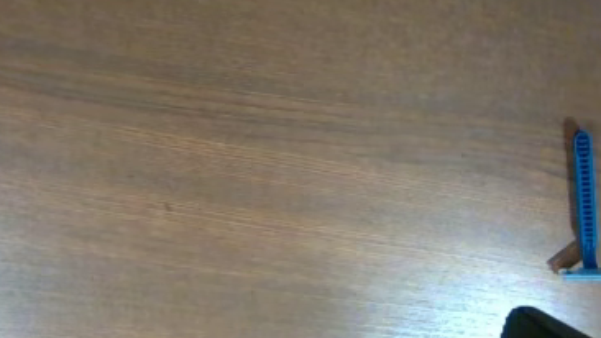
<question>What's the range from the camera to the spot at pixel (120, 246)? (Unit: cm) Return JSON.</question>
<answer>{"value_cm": 37.3}</answer>
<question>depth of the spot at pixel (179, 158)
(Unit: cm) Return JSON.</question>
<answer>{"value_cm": 36.8}</answer>
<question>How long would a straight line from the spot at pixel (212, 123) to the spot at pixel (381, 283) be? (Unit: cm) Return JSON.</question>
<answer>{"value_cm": 17.4}</answer>
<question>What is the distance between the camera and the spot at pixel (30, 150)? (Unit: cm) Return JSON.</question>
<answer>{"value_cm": 35.0}</answer>
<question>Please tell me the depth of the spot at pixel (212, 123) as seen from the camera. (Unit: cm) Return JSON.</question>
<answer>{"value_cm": 36.6}</answer>
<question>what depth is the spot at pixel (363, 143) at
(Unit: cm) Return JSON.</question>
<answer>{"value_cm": 38.6}</answer>
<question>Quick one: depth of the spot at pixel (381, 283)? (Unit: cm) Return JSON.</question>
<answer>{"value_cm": 40.9}</answer>
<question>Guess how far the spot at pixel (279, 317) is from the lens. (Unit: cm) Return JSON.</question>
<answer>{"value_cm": 40.2}</answer>
